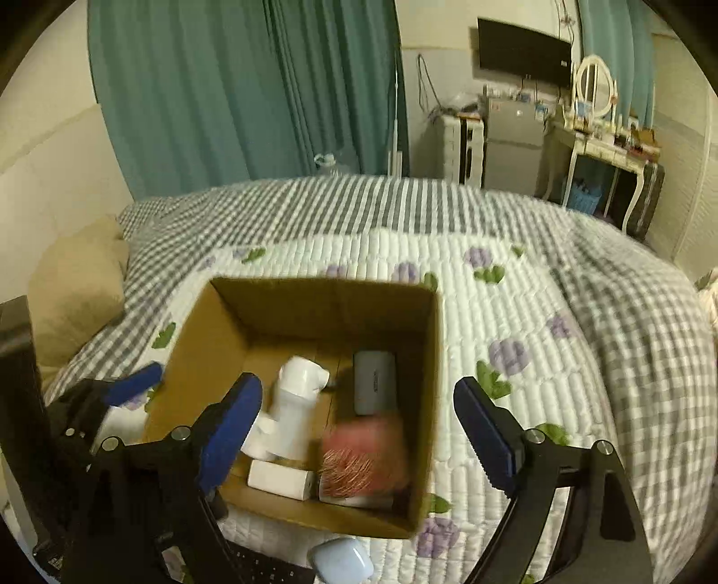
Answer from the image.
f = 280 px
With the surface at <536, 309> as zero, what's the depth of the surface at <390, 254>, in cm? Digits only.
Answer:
10.9
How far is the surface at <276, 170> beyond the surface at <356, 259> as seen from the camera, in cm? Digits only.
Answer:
142.9
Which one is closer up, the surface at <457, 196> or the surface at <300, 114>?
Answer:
surface at <457, 196>
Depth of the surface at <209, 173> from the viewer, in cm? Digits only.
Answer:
120.3
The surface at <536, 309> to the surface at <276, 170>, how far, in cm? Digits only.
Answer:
199.8
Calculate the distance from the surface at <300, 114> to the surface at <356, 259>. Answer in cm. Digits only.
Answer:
214.4
